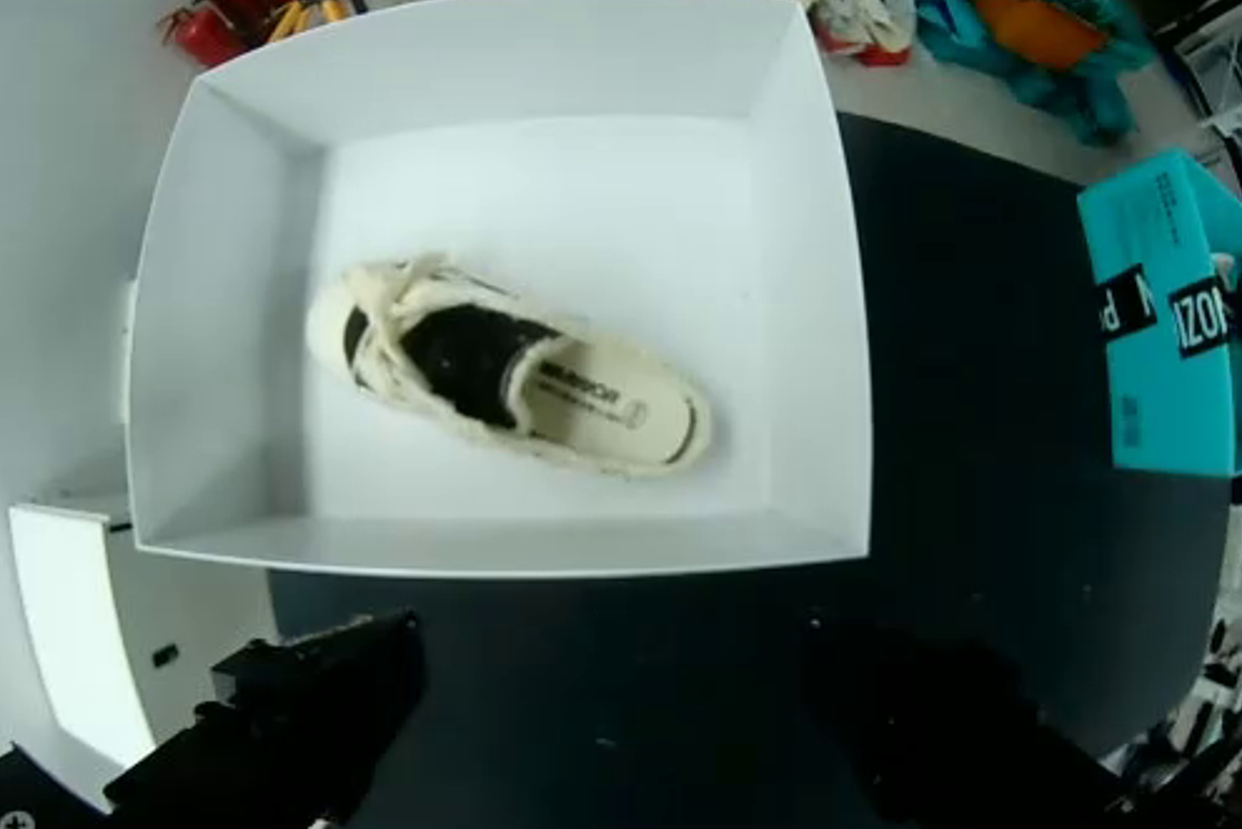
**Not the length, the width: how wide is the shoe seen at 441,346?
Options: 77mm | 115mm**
77mm

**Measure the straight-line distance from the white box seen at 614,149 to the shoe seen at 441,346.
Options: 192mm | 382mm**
192mm

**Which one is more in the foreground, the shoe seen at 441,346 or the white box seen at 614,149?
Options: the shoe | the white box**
the shoe

